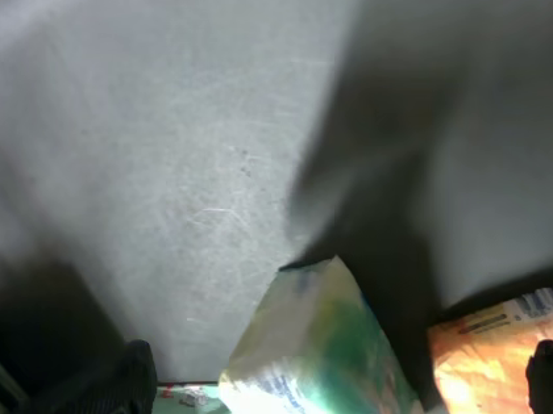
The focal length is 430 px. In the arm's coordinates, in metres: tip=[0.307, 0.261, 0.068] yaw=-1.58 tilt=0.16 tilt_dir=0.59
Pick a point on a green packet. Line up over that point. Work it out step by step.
Green packet: pixel (317, 393)
Spot straight below the gripper: (337, 340)
Error right in the picture ~ -0.003 m
Error up in the picture ~ -0.006 m
Picture right, in the arm's axes = (cos(yaw), sin(yaw)) = (cos(-1.58), sin(-1.58)) = (-0.009, -1.000)
Picture up, in the arm's axes = (-sin(yaw), cos(yaw)) = (1.000, -0.009)
Move = error right * picture right + error up * picture up = -0.003 * (-0.009, -1.000) + (-0.006) * (1.000, -0.009) = (-0.006, 0.003) m
New position = tip + move = (0.307, 0.261) + (-0.006, 0.003) = (0.301, 0.264) m
Length of the move = sqrt((-0.006)**2 + 0.003**2) = 0.007 m
Lined up before moving (within 0.02 m)? 0.007 < 0.02, so yes
